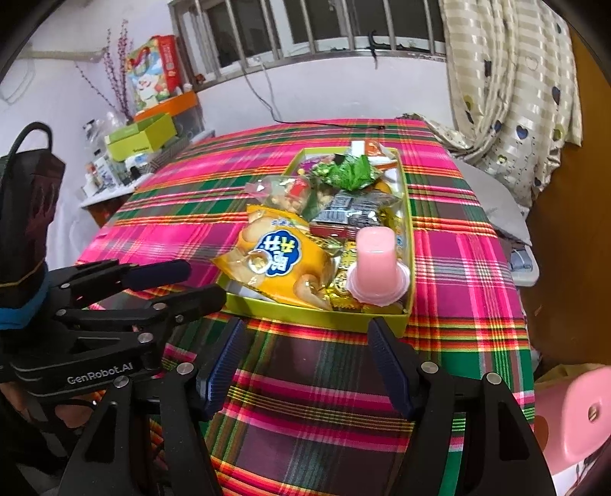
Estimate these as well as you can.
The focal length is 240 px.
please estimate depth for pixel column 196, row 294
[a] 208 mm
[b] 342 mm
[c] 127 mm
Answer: c
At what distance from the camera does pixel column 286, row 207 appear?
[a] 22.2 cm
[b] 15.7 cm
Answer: a
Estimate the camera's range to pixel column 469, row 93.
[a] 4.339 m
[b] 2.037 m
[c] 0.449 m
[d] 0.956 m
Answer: c
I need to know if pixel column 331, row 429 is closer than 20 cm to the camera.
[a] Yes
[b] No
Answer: a
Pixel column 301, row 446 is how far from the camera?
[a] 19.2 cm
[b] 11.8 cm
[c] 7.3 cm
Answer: b
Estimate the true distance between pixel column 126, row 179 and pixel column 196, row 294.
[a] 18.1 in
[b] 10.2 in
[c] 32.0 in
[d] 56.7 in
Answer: c
